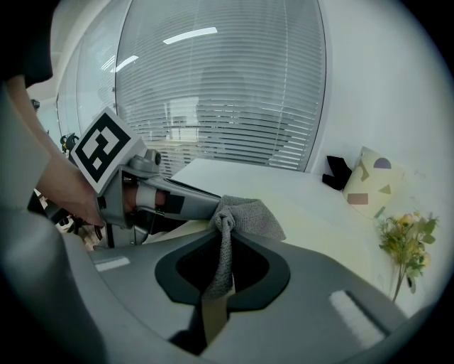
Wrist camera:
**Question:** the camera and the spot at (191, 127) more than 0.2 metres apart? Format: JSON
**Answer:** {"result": true}

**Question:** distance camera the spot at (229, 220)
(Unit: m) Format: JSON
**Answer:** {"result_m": 0.108}

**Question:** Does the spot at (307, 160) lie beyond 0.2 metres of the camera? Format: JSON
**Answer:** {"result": true}

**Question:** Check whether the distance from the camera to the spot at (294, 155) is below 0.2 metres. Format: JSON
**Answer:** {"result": false}

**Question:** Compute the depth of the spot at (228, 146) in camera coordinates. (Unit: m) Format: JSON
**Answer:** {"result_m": 0.477}

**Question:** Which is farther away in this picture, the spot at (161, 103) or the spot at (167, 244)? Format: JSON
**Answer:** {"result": "spot at (161, 103)"}

